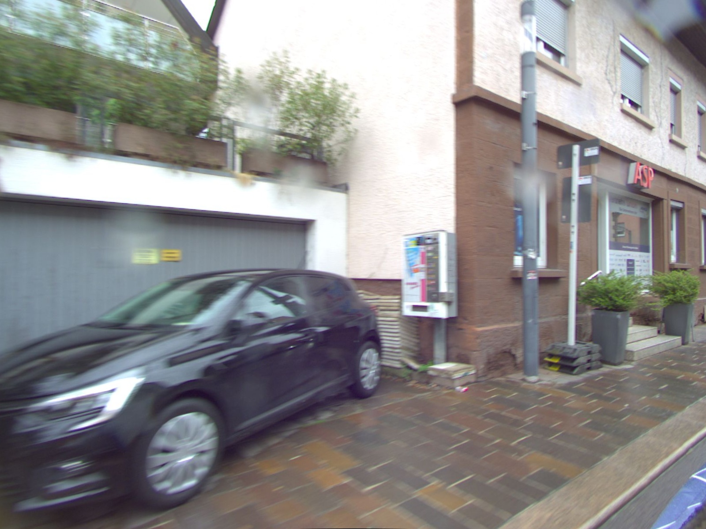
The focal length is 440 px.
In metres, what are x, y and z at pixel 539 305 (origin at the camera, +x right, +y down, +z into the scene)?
(2.70, 0.57, 6.33)

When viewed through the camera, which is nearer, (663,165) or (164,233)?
(164,233)

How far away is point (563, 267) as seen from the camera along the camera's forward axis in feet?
21.4

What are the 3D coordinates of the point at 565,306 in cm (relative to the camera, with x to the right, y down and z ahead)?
(327, 62, 674)

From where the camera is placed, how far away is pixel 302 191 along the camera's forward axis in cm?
690

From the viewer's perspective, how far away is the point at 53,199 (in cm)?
508

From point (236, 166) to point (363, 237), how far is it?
2.30 metres

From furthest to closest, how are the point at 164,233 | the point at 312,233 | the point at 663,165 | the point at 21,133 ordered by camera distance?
the point at 663,165 → the point at 312,233 → the point at 164,233 → the point at 21,133

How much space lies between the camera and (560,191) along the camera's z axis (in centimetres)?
675

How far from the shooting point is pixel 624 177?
8.14 metres

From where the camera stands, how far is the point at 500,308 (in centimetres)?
570

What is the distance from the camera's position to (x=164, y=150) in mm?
5667

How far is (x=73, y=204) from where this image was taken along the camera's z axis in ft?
17.1

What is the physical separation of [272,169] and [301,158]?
0.61 meters

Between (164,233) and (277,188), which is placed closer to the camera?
(164,233)

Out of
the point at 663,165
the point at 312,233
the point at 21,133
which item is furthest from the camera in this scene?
the point at 663,165

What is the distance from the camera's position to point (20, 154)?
4.68 m

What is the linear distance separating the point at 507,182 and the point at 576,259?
1.43 meters

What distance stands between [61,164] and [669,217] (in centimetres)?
1153

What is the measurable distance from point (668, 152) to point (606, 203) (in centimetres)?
367

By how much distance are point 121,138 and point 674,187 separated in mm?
11384

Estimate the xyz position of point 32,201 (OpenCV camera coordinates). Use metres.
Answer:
(-3.62, -0.69, 4.96)

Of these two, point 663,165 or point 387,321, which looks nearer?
point 387,321
